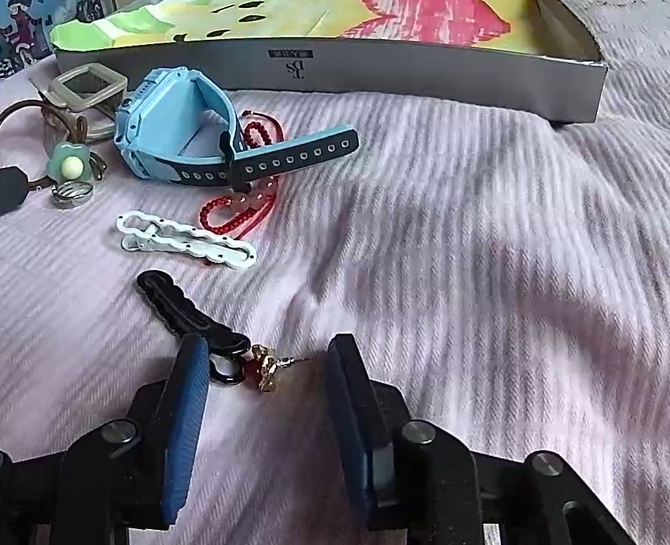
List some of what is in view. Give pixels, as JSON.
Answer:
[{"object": "red cord bracelet", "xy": [238, 203]}]

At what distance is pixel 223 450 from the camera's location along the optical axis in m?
0.104

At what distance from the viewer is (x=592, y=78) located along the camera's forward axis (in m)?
0.175

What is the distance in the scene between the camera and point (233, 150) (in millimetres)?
168

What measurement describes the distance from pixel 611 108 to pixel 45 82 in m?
0.369

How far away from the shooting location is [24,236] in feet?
0.492

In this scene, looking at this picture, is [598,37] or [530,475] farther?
[598,37]

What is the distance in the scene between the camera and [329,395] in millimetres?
106

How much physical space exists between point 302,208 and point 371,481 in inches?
4.55

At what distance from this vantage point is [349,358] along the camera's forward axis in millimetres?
106

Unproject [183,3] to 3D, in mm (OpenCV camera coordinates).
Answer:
(-142, -265, 362)

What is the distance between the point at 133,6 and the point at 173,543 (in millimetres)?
398

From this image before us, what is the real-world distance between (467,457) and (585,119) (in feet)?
0.622

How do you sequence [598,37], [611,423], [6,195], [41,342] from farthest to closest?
[598,37] > [6,195] > [41,342] > [611,423]

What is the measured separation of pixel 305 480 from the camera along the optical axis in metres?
0.098

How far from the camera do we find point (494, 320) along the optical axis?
0.401 feet

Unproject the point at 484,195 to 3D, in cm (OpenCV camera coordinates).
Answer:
(5.1, -2.5, 14.3)

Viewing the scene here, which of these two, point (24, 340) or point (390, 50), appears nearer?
point (24, 340)
